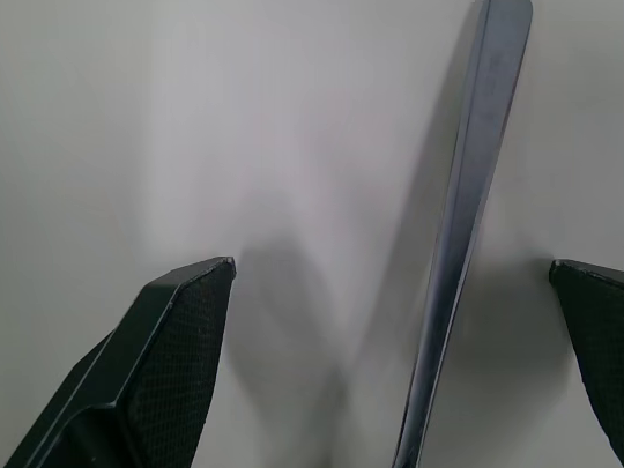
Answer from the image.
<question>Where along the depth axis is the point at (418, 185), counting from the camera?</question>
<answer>Roughly 105 mm</answer>
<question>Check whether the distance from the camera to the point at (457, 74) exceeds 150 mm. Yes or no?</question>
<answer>No</answer>
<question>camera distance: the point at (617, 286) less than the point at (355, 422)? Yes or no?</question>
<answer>Yes</answer>
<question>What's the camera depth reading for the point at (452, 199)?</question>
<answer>Roughly 102 mm</answer>
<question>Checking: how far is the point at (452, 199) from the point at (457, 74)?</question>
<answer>Roughly 31 mm</answer>
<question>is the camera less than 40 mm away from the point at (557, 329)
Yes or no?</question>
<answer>No</answer>
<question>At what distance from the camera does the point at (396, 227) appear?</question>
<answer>Roughly 104 mm</answer>
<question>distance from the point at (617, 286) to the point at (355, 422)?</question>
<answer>Roughly 57 mm</answer>
